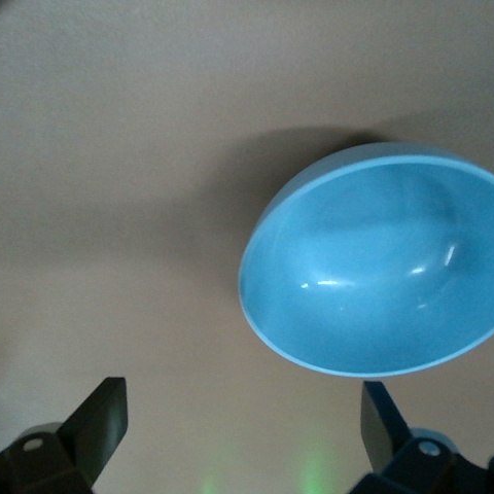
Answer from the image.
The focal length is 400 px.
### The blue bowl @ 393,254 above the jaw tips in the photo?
yes

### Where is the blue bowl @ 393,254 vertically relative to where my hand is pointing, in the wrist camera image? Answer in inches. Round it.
up by 2

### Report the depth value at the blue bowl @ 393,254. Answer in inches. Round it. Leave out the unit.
9

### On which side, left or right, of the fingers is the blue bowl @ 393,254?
right

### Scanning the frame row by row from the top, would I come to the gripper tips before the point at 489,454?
yes

